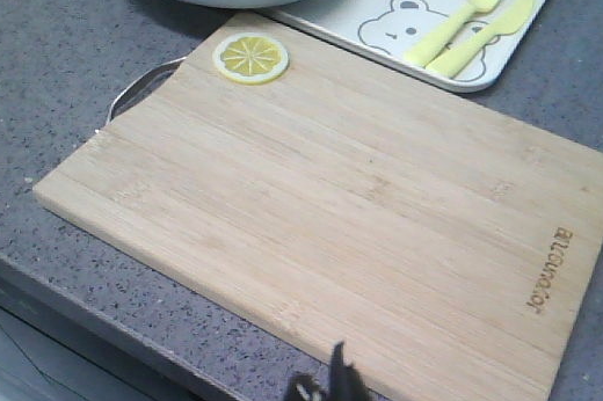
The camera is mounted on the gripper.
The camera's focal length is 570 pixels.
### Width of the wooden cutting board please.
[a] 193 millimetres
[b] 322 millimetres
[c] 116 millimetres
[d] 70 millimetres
b

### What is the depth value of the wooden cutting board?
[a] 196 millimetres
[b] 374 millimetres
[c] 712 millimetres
b

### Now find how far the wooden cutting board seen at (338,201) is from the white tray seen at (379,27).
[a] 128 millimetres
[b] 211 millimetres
b

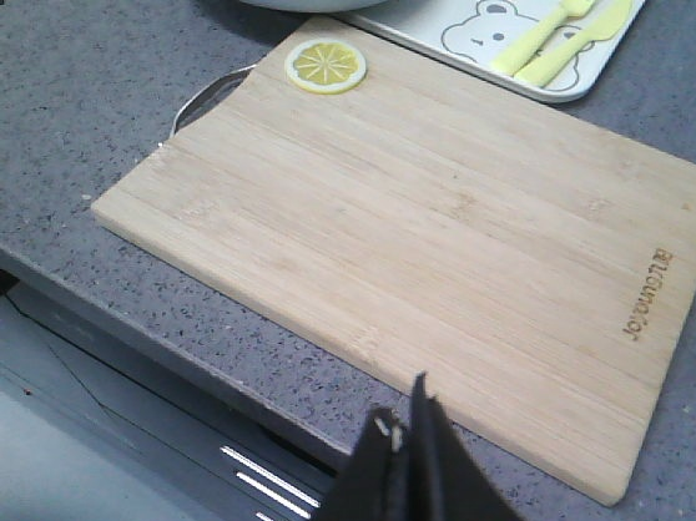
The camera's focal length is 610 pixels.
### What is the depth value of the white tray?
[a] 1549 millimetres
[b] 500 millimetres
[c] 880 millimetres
b

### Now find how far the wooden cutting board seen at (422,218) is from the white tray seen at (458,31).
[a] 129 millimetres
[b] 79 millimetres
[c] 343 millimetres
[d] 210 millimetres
d

